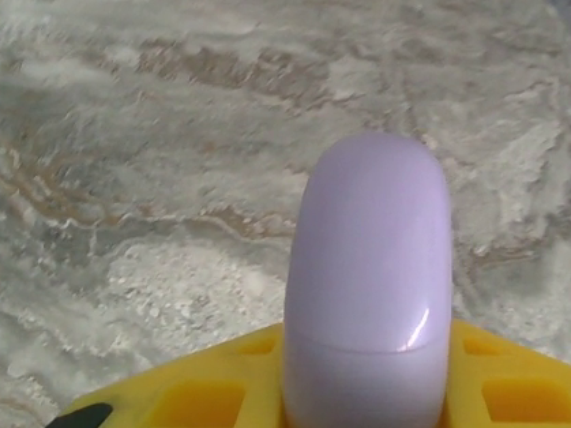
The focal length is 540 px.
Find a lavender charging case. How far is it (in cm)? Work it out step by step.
Location: (369, 286)
Opposite edges: (285, 296), (451, 306)
Span in the image = sqrt((451 - 285)^2 + (306 - 296)^2) = 166 px
Real span ≈ 1.9 cm
Depth = focal length * real span / span in the image = 540 * 1.9 / 166 = 6.2 cm
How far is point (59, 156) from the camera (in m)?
0.235
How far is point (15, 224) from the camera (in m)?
0.213
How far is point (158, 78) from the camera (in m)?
0.282
